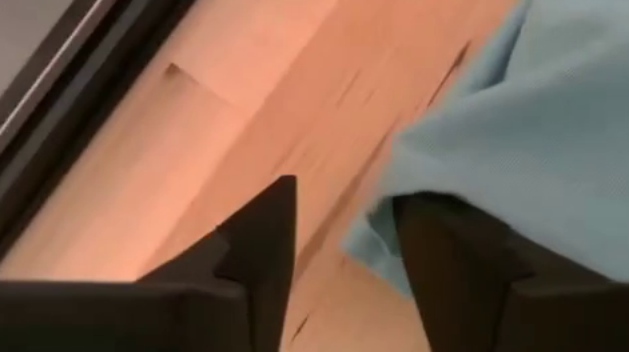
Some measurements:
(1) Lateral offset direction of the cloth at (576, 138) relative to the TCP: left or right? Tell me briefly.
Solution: My answer: right.
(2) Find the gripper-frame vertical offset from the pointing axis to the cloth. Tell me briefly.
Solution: Estimate: 1 cm up.
